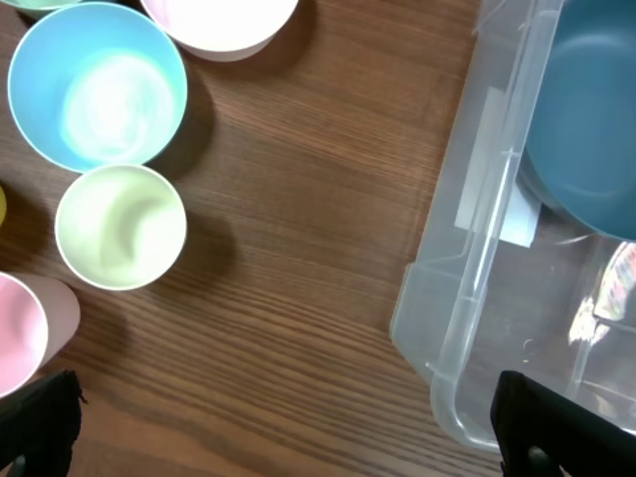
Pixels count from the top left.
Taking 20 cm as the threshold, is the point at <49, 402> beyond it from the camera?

no

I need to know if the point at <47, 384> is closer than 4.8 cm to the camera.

no

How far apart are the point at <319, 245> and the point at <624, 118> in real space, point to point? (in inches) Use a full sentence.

The direct distance between the point at <319, 245> and the point at <624, 118> works out to 11.1 in.

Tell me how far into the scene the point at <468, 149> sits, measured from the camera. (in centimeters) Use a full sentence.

The camera is separated from the point at <468, 149> by 35.6 cm.

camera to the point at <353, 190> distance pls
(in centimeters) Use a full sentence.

The distance between the lens and the point at <353, 190> is 35.7 cm.

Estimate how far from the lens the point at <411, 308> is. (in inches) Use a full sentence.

The depth of the point at <411, 308> is 13.7 in.

